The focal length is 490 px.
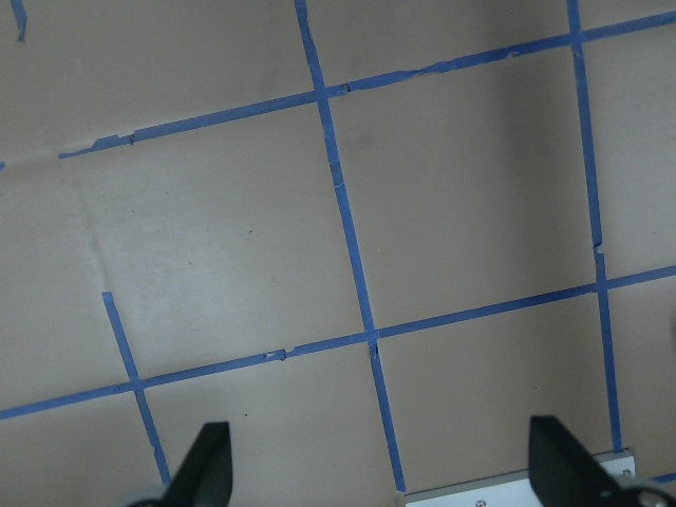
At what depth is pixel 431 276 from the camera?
1.611 ft

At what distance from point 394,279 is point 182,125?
0.250 m

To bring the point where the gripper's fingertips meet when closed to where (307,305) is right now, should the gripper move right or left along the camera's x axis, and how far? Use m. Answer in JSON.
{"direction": "left", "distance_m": 0.044}

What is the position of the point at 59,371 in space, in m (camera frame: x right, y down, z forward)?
(-0.287, 0.121, 0.502)

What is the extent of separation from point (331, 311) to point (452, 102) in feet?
0.760

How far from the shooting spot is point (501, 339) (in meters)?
0.507

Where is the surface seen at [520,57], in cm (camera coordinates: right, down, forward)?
(16.5, -17.9, 44.9)

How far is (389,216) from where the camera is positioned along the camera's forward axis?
47.7cm

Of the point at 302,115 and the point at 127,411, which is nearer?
the point at 302,115

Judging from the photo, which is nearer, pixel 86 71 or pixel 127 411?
pixel 86 71

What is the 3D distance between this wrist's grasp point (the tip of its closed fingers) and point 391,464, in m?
0.414

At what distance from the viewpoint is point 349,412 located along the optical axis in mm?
520

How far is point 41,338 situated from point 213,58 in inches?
12.82

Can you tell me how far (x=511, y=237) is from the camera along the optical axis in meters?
0.485

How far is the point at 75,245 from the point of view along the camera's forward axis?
0.475 m

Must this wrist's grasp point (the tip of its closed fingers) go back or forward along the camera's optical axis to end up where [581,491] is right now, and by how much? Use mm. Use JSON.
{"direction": "back", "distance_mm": 47}

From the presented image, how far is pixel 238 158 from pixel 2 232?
0.239 meters

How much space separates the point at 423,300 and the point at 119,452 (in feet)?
1.181

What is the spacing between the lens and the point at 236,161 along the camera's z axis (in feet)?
1.517

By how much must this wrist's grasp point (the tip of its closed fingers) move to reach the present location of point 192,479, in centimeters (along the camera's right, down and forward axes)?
(-4.6, -0.5, -4.6)

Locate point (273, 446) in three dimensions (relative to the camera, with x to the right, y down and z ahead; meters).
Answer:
(-0.072, 0.207, 0.526)

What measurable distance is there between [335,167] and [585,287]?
281 mm

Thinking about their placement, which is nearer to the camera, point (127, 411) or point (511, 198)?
point (511, 198)

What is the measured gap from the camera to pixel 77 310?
489mm

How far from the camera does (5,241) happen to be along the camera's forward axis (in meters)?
0.472
